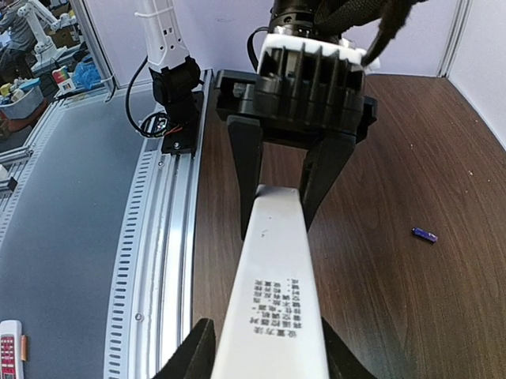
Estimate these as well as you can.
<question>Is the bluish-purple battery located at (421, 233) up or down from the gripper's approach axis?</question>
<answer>down</answer>
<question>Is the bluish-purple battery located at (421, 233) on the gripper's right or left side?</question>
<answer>right</answer>
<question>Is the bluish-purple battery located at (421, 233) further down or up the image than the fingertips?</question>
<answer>up</answer>
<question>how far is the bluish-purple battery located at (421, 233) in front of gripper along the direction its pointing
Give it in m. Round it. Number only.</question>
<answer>0.23</answer>
